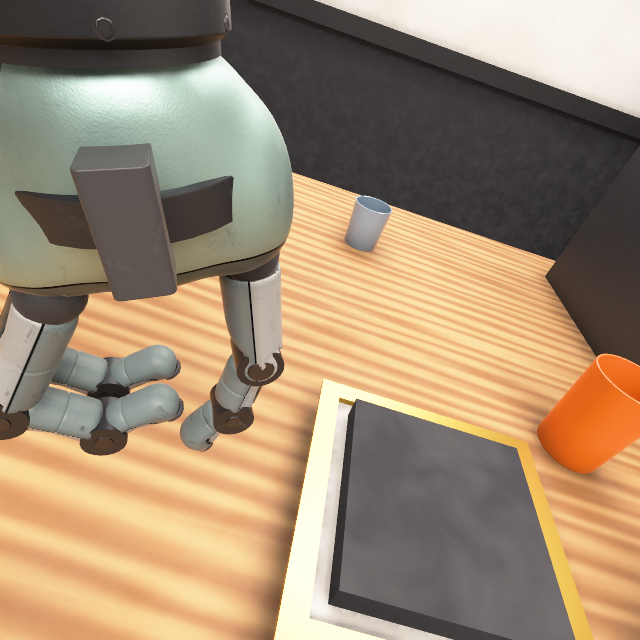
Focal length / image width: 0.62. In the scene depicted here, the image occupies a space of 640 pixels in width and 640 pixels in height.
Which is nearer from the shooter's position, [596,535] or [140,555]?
[140,555]

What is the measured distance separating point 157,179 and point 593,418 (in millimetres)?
383

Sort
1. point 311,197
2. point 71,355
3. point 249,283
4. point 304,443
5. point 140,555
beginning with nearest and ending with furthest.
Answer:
point 249,283, point 71,355, point 140,555, point 304,443, point 311,197

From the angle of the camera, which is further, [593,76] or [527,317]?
[593,76]

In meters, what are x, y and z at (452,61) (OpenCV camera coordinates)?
(0.645, -1.259, 1.983)

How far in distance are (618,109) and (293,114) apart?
1.670m

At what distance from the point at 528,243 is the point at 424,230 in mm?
2065

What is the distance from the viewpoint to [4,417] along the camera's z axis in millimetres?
132

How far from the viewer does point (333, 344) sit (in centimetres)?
41.9

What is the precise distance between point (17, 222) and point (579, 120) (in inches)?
103.51

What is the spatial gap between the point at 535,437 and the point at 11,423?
414 mm

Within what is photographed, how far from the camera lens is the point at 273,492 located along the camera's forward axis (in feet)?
0.910

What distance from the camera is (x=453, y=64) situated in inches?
78.30

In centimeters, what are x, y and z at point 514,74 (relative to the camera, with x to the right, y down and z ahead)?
(94.5, -119.3, 197.8)

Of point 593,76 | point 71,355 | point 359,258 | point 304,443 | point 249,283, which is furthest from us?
point 593,76

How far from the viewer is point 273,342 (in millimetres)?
161

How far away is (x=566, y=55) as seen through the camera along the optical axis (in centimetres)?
196.4

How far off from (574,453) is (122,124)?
1.368ft

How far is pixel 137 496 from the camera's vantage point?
0.251m

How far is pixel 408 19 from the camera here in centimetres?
196.9

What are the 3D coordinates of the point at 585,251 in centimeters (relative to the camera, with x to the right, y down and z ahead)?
(42.5, -11.0, 65.1)

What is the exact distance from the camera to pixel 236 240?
0.114 meters
